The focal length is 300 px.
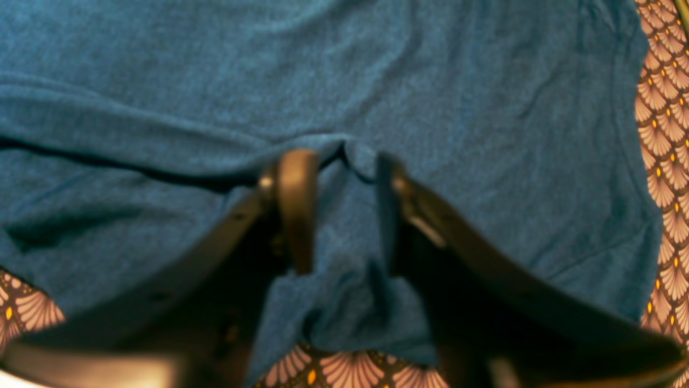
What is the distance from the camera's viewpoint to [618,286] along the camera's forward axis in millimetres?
174

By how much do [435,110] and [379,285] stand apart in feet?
0.37

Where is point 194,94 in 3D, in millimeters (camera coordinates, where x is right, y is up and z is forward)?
(-87, 58, 170)

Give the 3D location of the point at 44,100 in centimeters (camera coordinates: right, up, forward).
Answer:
(-15.2, 4.7, 14.6)

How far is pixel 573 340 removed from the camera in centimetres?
4.5

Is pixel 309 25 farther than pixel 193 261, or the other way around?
pixel 309 25

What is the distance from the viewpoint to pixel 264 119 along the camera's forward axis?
0.567 feet

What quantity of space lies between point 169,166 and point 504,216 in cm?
18.9

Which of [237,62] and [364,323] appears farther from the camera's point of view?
[237,62]

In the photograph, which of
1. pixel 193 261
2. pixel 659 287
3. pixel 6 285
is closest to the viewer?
pixel 193 261

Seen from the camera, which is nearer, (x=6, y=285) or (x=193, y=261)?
(x=193, y=261)

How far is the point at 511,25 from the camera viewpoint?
21.1 cm

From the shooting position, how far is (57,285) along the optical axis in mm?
131

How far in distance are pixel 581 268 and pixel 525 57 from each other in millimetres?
145

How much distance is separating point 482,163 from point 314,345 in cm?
14.1

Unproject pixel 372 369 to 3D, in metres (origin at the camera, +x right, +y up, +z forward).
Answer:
(0.014, -0.089, 0.150)

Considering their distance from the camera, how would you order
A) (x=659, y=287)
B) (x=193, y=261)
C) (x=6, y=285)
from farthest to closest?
(x=659, y=287)
(x=6, y=285)
(x=193, y=261)

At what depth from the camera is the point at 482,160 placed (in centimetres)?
18.2

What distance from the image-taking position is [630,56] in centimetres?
22.4

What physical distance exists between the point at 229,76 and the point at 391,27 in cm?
11.1

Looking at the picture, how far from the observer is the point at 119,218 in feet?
0.47

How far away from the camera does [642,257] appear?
0.18 m

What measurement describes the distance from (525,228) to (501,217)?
16mm
